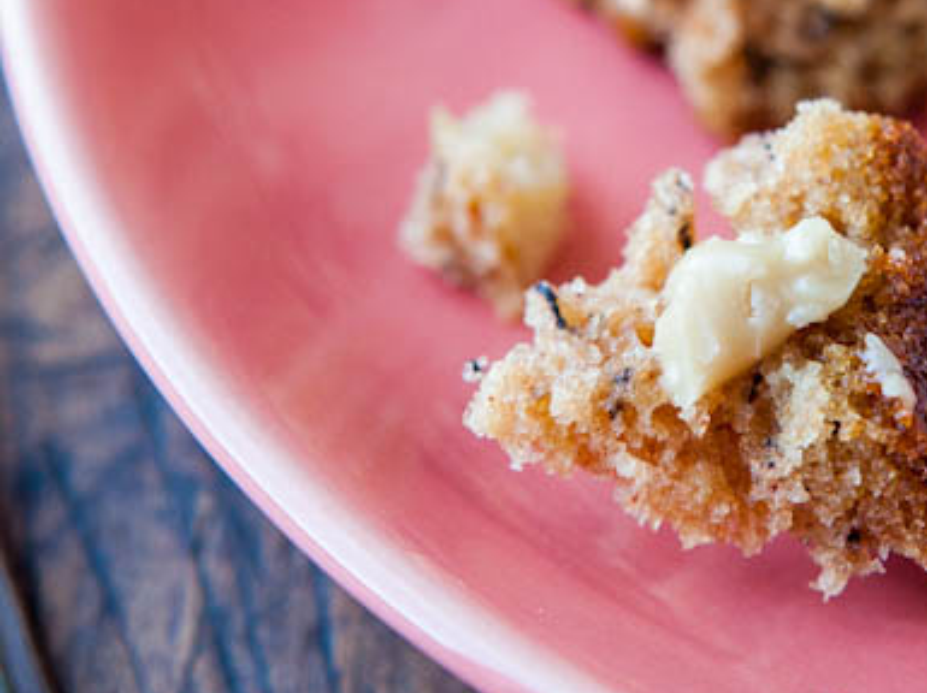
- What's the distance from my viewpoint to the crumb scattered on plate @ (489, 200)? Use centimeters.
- about 20.5 cm
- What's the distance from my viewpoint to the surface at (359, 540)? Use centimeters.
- about 18.1 cm
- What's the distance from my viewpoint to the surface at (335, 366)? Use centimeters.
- about 19.8 cm
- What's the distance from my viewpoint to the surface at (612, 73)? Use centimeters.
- about 22.7 cm
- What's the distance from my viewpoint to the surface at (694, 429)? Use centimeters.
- about 18.0 cm
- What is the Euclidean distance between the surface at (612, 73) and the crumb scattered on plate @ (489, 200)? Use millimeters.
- about 25 mm
